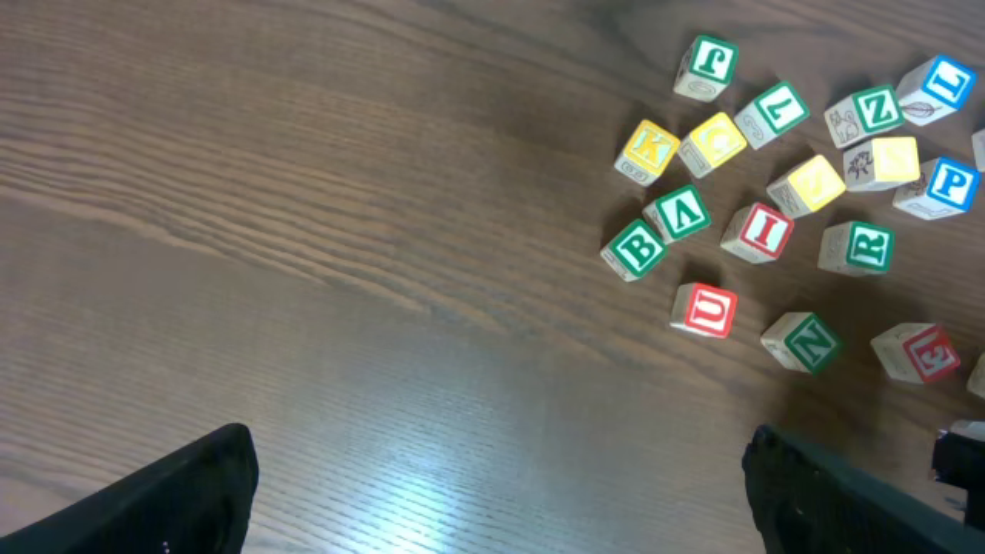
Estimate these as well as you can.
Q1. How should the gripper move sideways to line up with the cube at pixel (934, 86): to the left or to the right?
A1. right

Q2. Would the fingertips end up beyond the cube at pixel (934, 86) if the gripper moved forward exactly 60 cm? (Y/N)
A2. Y

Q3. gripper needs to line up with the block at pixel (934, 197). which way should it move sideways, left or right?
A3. right

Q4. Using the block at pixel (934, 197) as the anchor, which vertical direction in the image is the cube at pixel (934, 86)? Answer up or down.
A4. up

